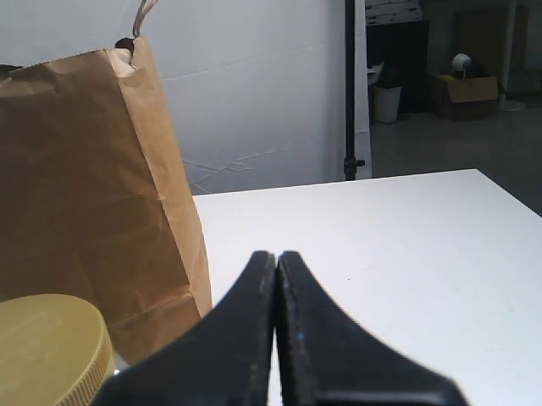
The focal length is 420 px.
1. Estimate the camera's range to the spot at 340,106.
Somewhere near 96.1 cm.
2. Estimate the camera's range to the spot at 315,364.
Somewhere near 6.1 cm.
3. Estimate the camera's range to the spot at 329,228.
Somewhere near 55.5 cm.
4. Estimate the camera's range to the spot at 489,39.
Somewhere near 345.8 cm.
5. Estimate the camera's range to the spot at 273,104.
Somewhere near 93.7 cm.
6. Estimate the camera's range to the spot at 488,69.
Somewhere near 354.8 cm.
